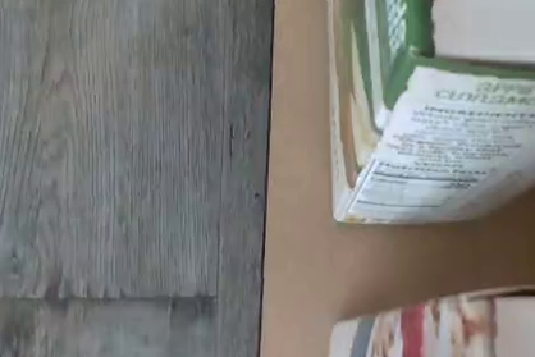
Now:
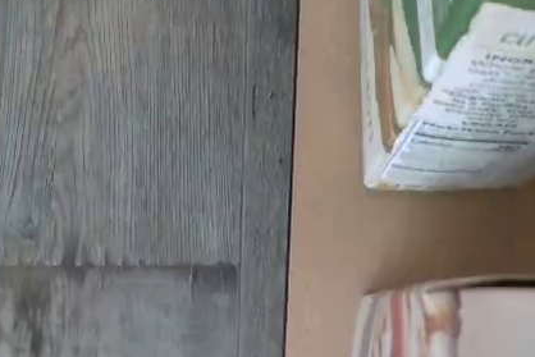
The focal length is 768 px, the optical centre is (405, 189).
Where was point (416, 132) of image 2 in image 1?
[374, 171]
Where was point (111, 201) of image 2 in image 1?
[94, 236]
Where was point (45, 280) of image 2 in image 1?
[29, 312]
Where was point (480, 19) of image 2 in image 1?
[415, 79]
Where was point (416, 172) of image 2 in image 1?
[379, 206]
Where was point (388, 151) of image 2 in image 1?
[352, 188]
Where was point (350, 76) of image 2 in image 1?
[320, 117]
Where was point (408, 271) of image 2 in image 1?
[376, 300]
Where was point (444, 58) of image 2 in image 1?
[390, 109]
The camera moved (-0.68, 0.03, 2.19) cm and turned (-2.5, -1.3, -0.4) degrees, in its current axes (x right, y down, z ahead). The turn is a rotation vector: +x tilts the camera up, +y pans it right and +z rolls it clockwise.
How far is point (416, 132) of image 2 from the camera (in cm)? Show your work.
Match in image 1: (374, 171)
Lens distortion: small
With the camera's turn undone = (374, 171) rotated by (2.5, 1.3, 0.4) degrees = (392, 137)
Parallax in x = 392 - 416 = -24 px
Pixels from centre = 392 - 405 = -13 px
Depth = (focal length × move right - pixels from centre × move ahead) / parallax = (768 × (-0.68) - (-13) × 2.19) / (-24) = (-522.24 - (-28.47)) / (-24) = -493.77 / (-24) = 20.6 cm
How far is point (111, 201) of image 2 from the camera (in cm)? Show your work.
Match in image 1: (94, 236)
Lens distortion: small
With the camera's turn undone = (94, 236) rotated by (2.5, 1.3, 0.4) degrees = (114, 200)
Parallax in x = 114 - 111 = 3 px, too small to triangulate
Estimated depth ≈ 38.1 cm
